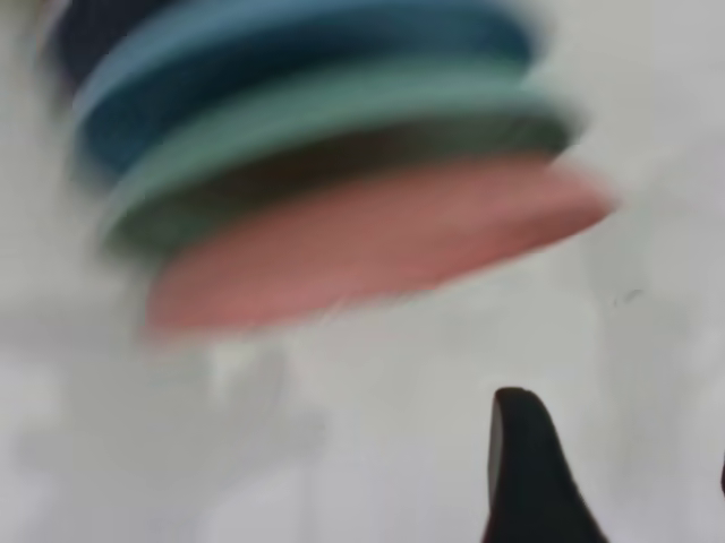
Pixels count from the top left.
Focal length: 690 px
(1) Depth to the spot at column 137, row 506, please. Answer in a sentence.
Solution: Measured from the camera, the spot at column 137, row 506 is 26.4 cm away.
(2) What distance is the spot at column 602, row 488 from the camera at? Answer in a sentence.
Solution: In camera coordinates, the spot at column 602, row 488 has a depth of 30.0 cm.
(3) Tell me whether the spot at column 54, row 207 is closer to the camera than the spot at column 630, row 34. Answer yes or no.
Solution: Yes.
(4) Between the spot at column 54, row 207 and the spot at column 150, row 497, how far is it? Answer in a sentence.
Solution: A straight line from the spot at column 150, row 497 to the spot at column 54, row 207 would be 12.0 cm long.
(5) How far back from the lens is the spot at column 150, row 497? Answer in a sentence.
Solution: The spot at column 150, row 497 sits 26.5 cm from the camera.
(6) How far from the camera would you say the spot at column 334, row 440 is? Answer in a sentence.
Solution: The range from the camera to the spot at column 334, row 440 is 28.1 cm.
